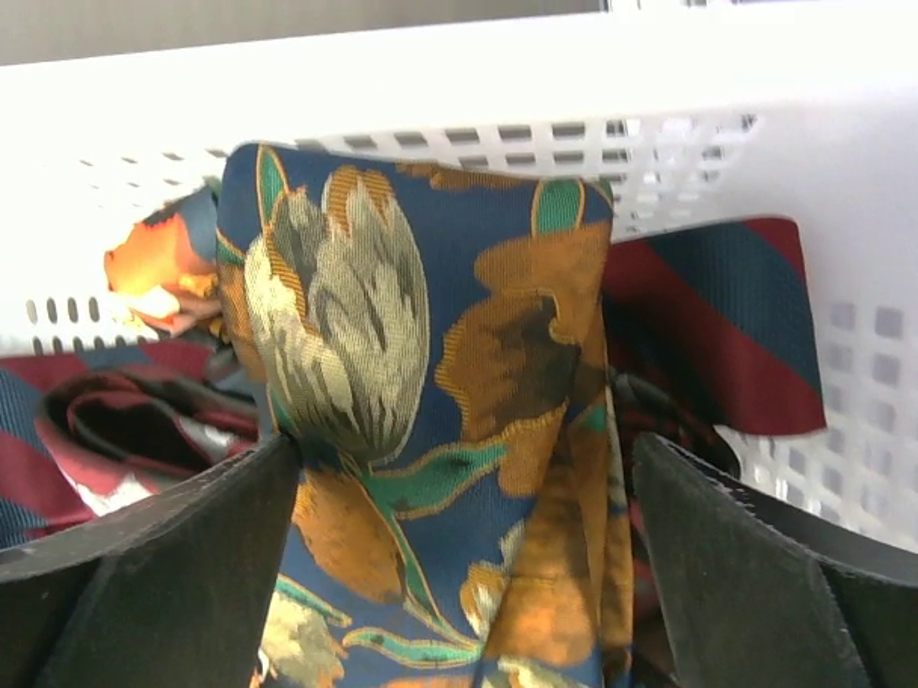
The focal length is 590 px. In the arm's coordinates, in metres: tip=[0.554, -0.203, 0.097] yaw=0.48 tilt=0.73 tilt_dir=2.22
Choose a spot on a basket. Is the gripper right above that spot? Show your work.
Basket: at (814, 113)
Going straight down, the gripper lands at: (465, 447)
Error right in the picture ≈ 0.067 m
Error up in the picture ≈ 0.072 m
Picture right, in the arm's axes = (cos(yaw), sin(yaw)) = (cos(0.48), sin(0.48)) = (0.887, 0.462)
Picture up, in the arm's axes = (-sin(yaw), cos(yaw)) = (-0.462, 0.887)
Move = error right × picture right + error up × picture up = 0.067 × (0.887, 0.462) + 0.072 × (-0.462, 0.887) = (0.026, 0.095) m
New position = tip + move = (0.554, -0.203) + (0.026, 0.095) = (0.580, -0.108) m
Length of the move = √(0.026² + 0.095²) = 0.098 m
Lined up (within 0.02 m)? 0.098 ≥ 0.02, so no
